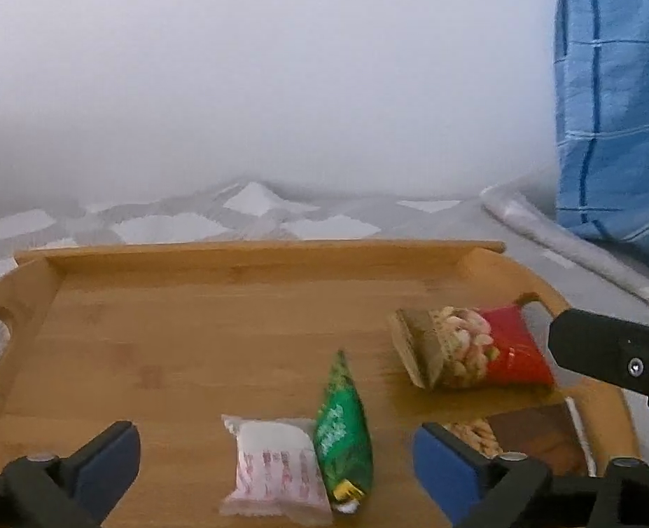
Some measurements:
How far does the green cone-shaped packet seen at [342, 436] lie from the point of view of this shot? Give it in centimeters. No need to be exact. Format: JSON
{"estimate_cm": 21}
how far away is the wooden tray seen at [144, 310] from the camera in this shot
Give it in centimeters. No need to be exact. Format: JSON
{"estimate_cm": 34}
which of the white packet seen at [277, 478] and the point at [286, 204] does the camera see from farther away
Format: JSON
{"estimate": "point at [286, 204]"}
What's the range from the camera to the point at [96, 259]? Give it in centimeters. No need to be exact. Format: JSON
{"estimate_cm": 37}
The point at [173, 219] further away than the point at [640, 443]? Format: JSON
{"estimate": true}
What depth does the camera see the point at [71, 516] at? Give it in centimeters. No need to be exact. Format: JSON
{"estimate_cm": 7}
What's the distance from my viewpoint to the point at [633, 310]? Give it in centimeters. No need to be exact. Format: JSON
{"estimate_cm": 41}
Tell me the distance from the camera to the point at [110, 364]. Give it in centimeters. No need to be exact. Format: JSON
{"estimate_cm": 29}
